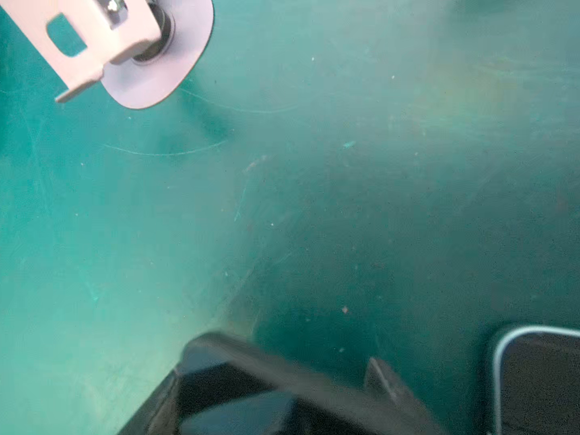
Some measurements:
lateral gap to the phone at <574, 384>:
8.6 cm to the right
